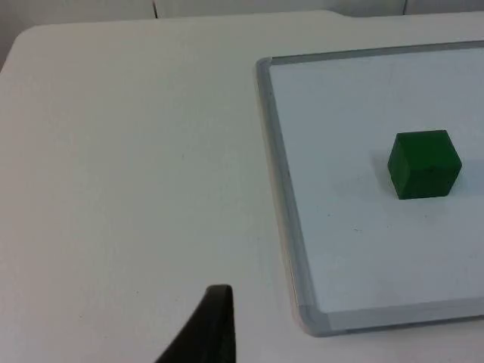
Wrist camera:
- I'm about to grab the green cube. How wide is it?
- 0.071 meters
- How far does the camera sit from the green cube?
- 0.440 meters
